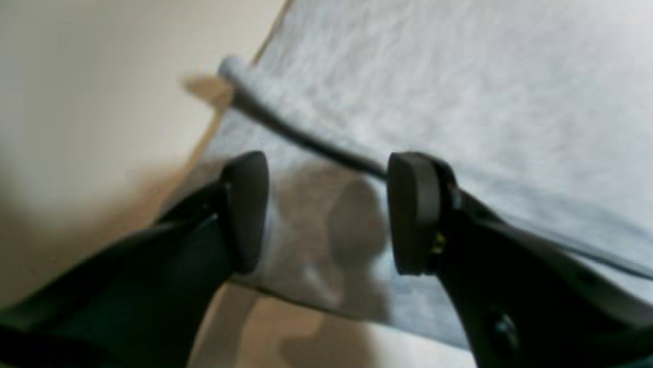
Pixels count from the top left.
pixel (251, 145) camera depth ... 14.0 cm
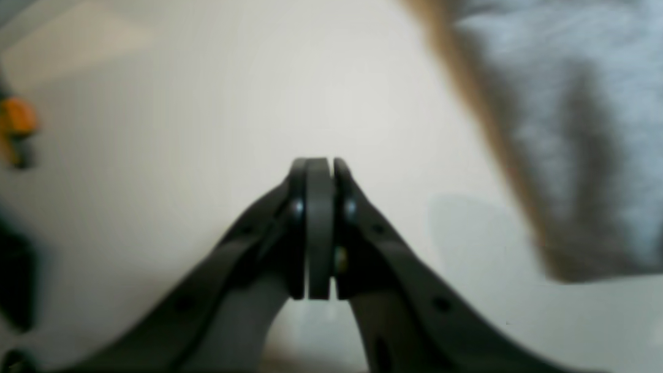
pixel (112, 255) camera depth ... 33.1 cm
